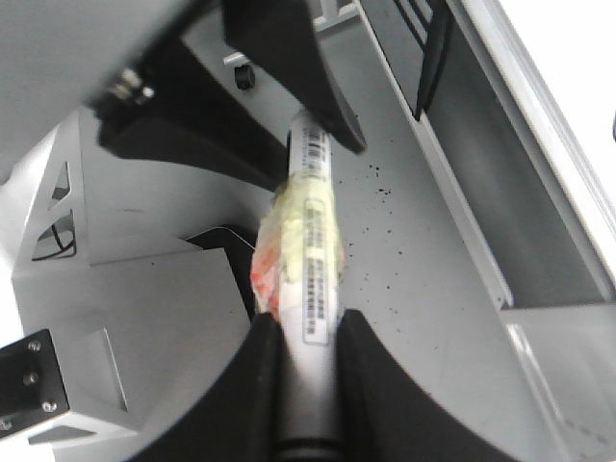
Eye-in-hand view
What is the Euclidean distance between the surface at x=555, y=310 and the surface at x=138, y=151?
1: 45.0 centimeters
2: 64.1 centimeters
1: 45.0 centimeters

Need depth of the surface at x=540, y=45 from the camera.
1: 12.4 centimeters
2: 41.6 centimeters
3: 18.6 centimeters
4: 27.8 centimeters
4: 27.8 centimeters

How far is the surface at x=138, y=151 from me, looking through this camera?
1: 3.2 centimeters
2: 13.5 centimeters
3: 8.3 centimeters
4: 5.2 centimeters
2: 13.5 centimeters

